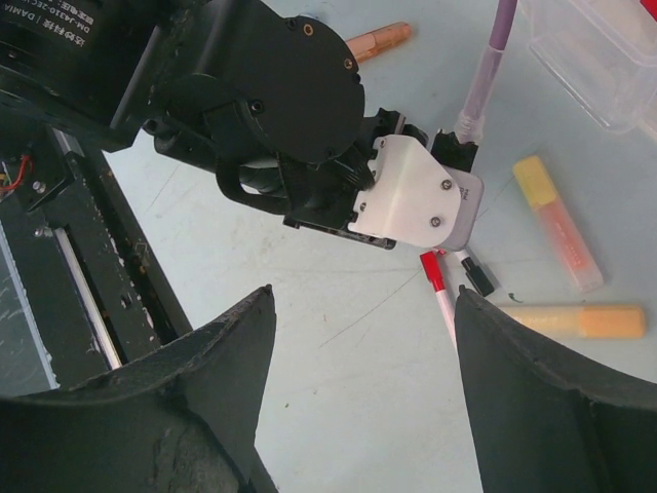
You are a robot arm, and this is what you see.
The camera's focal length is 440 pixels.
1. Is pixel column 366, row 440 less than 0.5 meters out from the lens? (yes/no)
yes
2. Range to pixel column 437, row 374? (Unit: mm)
347
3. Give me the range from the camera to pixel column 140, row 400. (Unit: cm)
6.5
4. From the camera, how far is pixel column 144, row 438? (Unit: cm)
6.4
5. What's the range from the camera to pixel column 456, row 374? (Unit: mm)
342
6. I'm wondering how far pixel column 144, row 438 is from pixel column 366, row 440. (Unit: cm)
32.3
